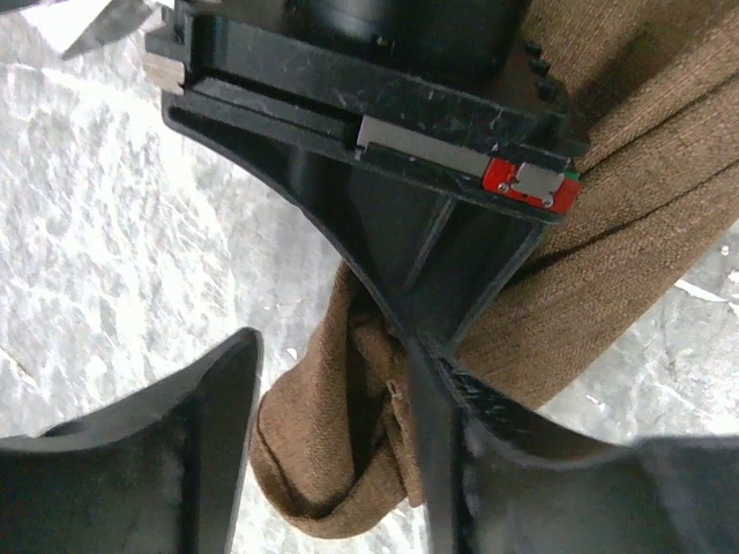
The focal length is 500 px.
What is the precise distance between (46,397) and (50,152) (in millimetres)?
152

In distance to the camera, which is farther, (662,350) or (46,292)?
(46,292)

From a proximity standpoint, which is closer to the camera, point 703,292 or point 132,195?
point 703,292

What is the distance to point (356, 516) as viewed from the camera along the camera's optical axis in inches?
6.53

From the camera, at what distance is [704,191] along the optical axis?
14.0 centimetres

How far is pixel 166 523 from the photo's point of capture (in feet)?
0.234

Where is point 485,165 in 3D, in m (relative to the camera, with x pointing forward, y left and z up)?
(0.108, -0.025, 0.024)

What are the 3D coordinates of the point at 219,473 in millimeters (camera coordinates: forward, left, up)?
(100, 30, -40)

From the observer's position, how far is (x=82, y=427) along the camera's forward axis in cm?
7.5

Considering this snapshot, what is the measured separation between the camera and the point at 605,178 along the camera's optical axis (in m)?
0.146

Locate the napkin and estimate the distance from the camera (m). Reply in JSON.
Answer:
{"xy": [650, 197], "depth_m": 0.146}

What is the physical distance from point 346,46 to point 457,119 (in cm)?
2.6

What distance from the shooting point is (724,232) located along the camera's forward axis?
0.475 feet

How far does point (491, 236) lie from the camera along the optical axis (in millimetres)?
139

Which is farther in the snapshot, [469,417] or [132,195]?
[132,195]

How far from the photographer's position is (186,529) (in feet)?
0.263

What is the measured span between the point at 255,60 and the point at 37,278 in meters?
0.274

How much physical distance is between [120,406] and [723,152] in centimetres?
16.0
